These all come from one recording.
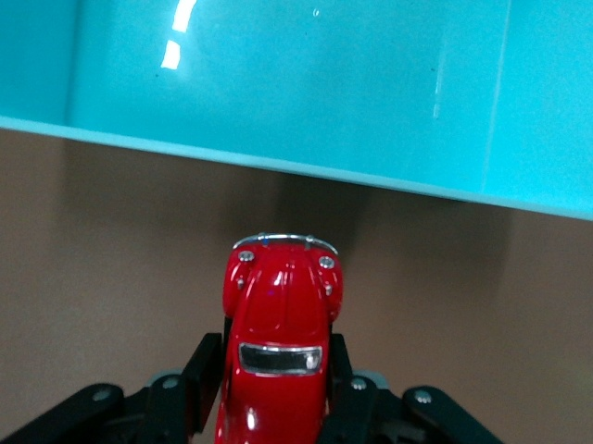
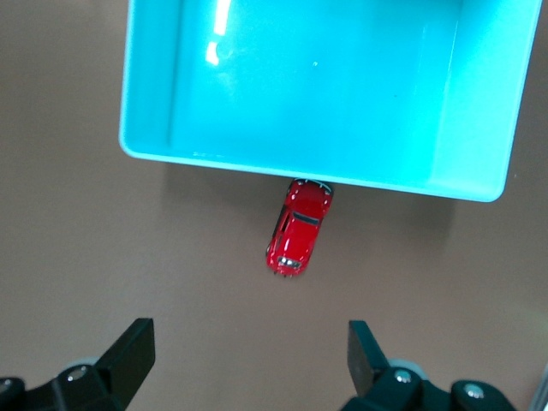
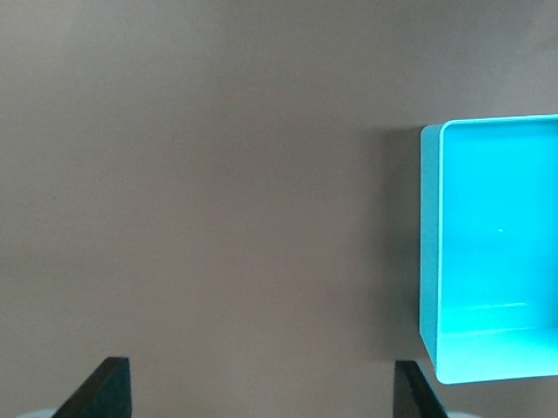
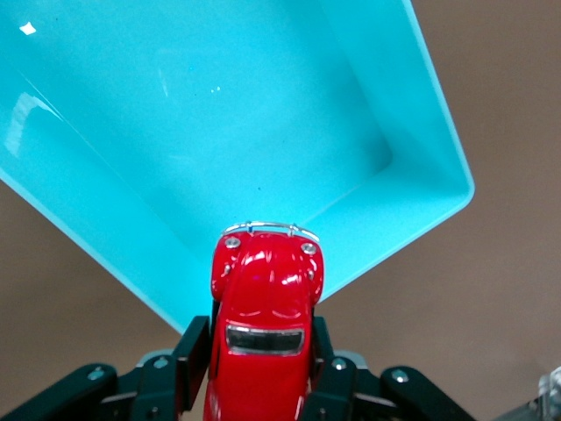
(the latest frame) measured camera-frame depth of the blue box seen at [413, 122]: 24.7 cm.
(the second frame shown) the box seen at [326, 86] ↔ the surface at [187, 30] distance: 15.2 cm.
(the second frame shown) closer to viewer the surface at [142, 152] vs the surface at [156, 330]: The surface at [142, 152].
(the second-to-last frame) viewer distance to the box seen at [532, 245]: 57.0 cm.
